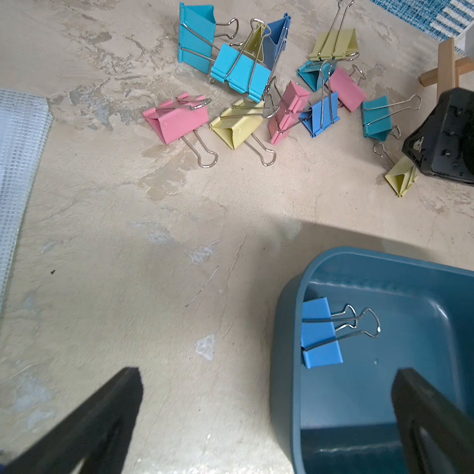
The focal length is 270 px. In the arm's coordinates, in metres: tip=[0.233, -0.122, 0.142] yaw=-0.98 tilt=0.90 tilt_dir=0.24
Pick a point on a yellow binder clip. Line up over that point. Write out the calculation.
Yellow binder clip: pixel (402, 178)
Where the gripper would land: (206, 356)
Gap right in the picture ≈ 0.230 m
Gap up in the picture ≈ 0.190 m
Picture right, in the arm's axes = (cos(yaw), sin(yaw)) = (cos(-0.98), sin(-0.98)) = (0.557, -0.830)
Picture up, in the arm's axes = (-sin(yaw), cos(yaw)) = (0.830, 0.557)
Move = gap right * picture right + gap up * picture up = 0.230 * (0.557, -0.830) + 0.190 * (0.830, 0.557) = (0.286, -0.085) m
Goal = tip + move = (0.233, -0.122) + (0.286, -0.085) = (0.519, -0.207) m
Distance to move = sqrt(0.286^2 + (-0.085)^2) = 0.298 m
Lined up to begin with (within 0.02 m)? 0.298 >= 0.02, so no
